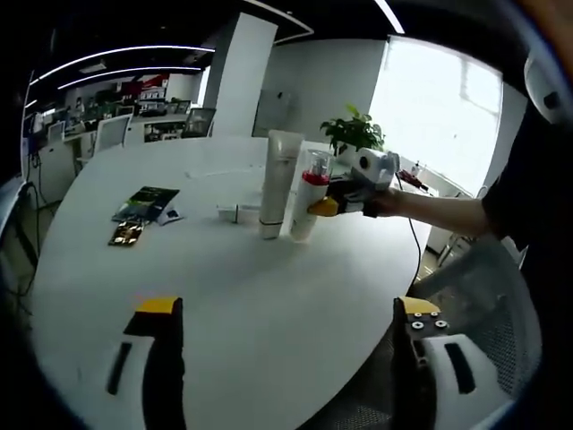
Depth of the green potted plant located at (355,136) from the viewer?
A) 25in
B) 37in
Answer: B)
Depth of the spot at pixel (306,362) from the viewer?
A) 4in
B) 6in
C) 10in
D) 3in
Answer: B)
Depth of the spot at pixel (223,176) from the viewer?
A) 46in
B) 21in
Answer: B)
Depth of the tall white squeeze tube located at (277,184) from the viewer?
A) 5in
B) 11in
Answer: B)
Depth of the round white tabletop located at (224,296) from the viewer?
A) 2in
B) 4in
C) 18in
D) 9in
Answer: D)
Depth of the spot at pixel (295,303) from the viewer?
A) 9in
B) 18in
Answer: A)
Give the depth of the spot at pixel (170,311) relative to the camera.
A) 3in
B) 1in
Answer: A)
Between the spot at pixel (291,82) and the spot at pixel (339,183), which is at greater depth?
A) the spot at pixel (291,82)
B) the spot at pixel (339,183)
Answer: A)
